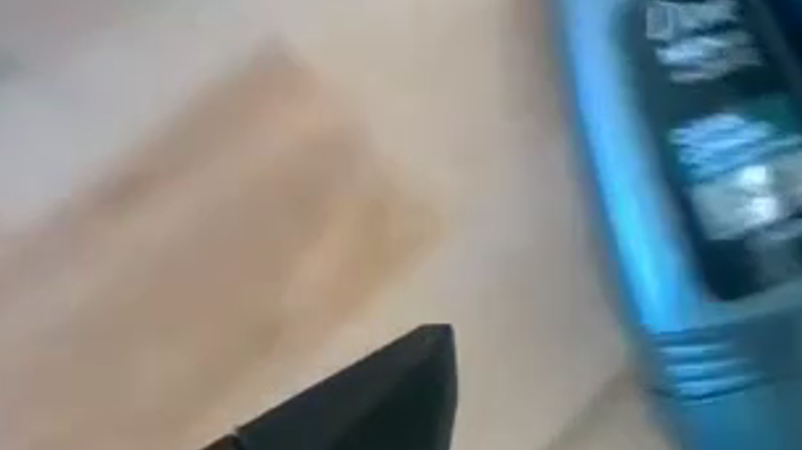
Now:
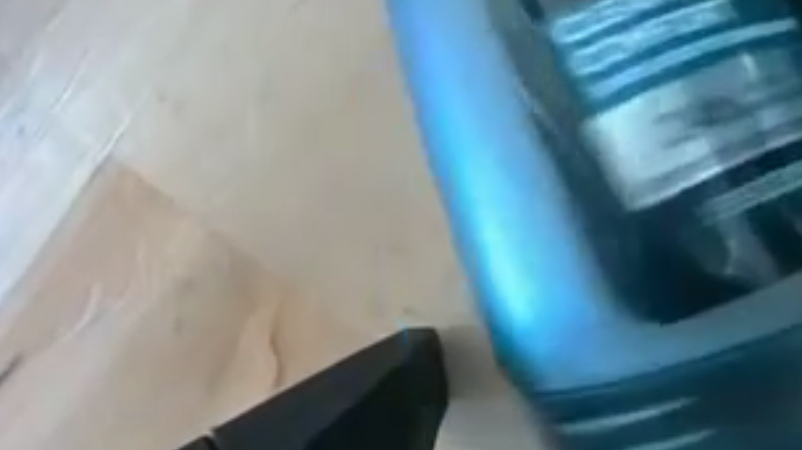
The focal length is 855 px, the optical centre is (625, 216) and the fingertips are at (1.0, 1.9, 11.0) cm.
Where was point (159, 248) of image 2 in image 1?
[295, 117]
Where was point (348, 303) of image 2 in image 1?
[444, 200]
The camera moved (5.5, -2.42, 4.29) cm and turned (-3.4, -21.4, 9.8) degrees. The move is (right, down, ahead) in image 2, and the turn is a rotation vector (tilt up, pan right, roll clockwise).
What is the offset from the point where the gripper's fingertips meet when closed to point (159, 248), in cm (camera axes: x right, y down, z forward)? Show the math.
Same point in image 1: (295, 117)
Lens distortion: small
With the camera's turn undone = (295, 117) rotated by (3.4, 21.4, -9.8) degrees = (612, 101)
Parallax in x = 612 - 159 = 453 px
Pixels from centre = 612 - 625 = -13 px
Depth = (focal length * move right - pixels from centre * move ahead) / parallax = (855 * 5.5 - (-13) * 4.29) / 453 = (4702.5 - (-55.77)) / 453 = 4758.27 / 453 = 10.5 cm
Right of the camera = (x - centre x) * depth / focal length = (159 - 625) * 10.5 / 855 = -5.7 cm
Down from the camera = (y - centre y) * depth / focal length = (248 - 216) * 10.5 / 855 = 0.4 cm
Offset = (right, down, depth) - fingertips = (-5.7, 0.4, 10.5) - (1.0, 1.9, 11.0) = (-6.7, -1.5, -0.5) cm
Would the fingertips close on that exact spot? no
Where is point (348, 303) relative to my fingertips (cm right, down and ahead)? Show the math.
Same point in image 1: (444, 200)
Lens distortion: small
With the camera's turn undone = (444, 200) rotated by (3.4, 21.4, -9.8) degrees = (761, 153)
Parallax in x = 761 - 348 = 413 px
Pixels from centre = 761 - 625 = 136 px
Depth = (focal length * move right - pixels from centre * move ahead) / parallax = (855 * 5.5 - 136 * 4.29) / 413 = (4702.5 - 583.44) / 413 = 4119.06 / 413 = 10.0 cm
Right of the camera = (x - centre x) * depth / focal length = (348 - 625) * 10.0 / 855 = -3.2 cm
Down from the camera = (y - centre y) * depth / focal length = (303 - 216) * 10.0 / 855 = 1.0 cm
Offset = (right, down, depth) - fingertips = (-3.2, 1.0, 10.0) - (1.0, 1.9, 11.0) = (-4.2, -0.9, -1.0) cm
Would the fingertips close on that exact spot? maybe
